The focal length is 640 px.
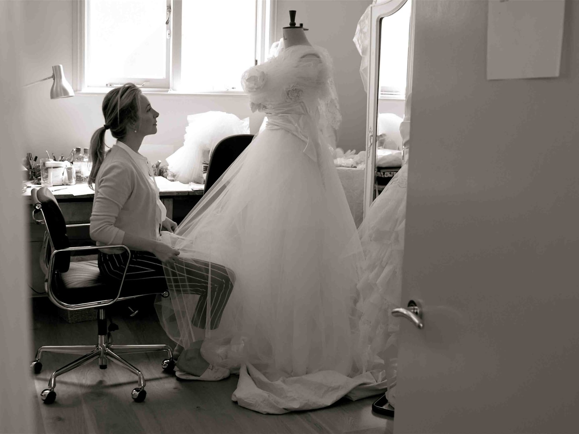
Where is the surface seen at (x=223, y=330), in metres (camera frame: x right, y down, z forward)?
(-0.30, 0.52, 2.93)

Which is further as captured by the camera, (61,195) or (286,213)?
(61,195)

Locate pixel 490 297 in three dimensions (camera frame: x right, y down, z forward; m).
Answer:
(0.33, 0.13, 1.05)

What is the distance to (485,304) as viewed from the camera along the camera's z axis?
3.49 feet

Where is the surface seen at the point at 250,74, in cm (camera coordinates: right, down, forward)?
(-19, -68, 306)

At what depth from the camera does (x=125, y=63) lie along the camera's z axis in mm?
4522

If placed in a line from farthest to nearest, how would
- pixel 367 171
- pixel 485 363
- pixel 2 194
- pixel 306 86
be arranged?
pixel 367 171 → pixel 306 86 → pixel 485 363 → pixel 2 194

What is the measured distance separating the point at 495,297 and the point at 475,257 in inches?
3.0

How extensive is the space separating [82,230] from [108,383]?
132cm

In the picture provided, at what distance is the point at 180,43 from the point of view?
15.0 ft

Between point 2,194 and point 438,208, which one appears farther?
point 438,208

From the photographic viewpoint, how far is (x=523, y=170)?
0.97m

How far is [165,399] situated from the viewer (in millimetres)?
2676

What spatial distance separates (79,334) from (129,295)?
3.12ft

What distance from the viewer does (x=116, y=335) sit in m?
3.47

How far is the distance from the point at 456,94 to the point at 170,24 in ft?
12.4

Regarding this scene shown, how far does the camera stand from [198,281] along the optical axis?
2764 mm

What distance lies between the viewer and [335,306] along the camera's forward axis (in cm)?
290

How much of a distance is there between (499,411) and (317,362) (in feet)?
6.07

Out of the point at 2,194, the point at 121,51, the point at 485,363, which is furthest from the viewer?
the point at 121,51

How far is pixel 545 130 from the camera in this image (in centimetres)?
93

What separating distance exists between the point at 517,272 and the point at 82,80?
3.82 meters

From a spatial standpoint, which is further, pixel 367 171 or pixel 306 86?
pixel 367 171
